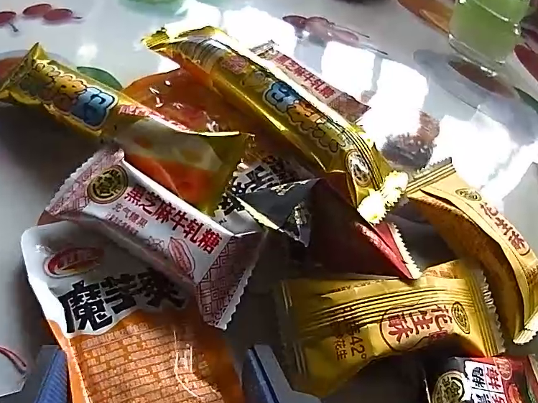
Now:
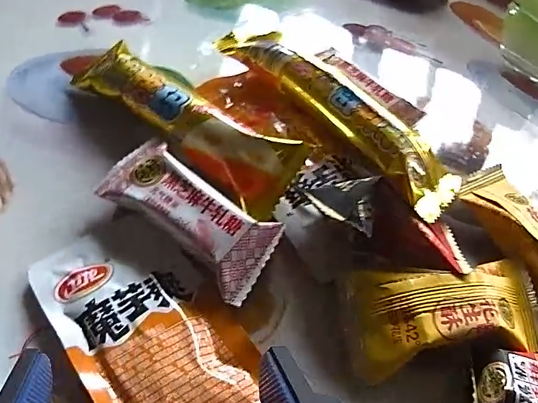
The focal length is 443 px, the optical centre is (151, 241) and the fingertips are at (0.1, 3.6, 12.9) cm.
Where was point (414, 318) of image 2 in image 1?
[359, 330]
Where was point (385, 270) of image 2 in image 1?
[326, 278]
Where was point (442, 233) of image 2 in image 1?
[388, 235]
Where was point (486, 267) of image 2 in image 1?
[438, 270]
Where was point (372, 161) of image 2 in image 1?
[311, 160]
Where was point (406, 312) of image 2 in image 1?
[351, 324]
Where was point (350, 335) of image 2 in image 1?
[290, 350]
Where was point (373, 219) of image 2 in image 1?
[310, 226]
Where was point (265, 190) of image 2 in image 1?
[205, 192]
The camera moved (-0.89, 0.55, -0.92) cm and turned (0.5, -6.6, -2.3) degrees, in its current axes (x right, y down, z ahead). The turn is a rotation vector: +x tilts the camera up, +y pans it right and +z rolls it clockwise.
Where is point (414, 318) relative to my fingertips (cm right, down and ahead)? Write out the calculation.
In image 1: (359, 330)
Lens distortion: noticeable, but triangulation still works here
Corrected for the turn = (359, 330) rotated by (-0.5, 6.6, 2.3) degrees = (421, 350)
Parallax in y = 350 - 318 = 32 px
Pixels from centre = 350 - 241 = 109 px
Depth = (focal length * move down - pixels from centre * move ahead) / parallax = (443 * 0.55 - 109 * (-0.92)) / 32 = (243.65 - (-100.28)) / 32 = 343.93 / 32 = 10.7 cm
Right of the camera ~ 7.3 cm
Down from the camera ~ 2.2 cm
Offset = (right, down, depth) - fingertips = (7.3, 2.2, 10.7) - (0.1, 3.6, 12.9) = (7.2, -1.4, -2.2) cm
Between the fingers? no
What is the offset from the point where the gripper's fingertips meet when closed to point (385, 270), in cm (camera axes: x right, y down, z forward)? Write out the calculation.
In image 1: (326, 278)
Lens distortion: noticeable, but triangulation still works here
Corrected for the turn = (326, 278) rotated by (-0.5, 6.6, 2.3) degrees = (386, 292)
Parallax in y = 292 - 270 = 22 px
Pixels from centre = 292 - 241 = 51 px
Depth = (focal length * move down - pixels from centre * move ahead) / parallax = (443 * 0.55 - 51 * (-0.92)) / 22 = (243.65 - (-46.92)) / 22 = 290.57 / 22 = 13.2 cm
Right of the camera ~ 7.8 cm
Down from the camera ~ 1.0 cm
Offset = (right, down, depth) - fingertips = (7.8, 1.0, 13.2) - (0.1, 3.6, 12.9) = (7.7, -2.6, 0.3) cm
Between the fingers? no
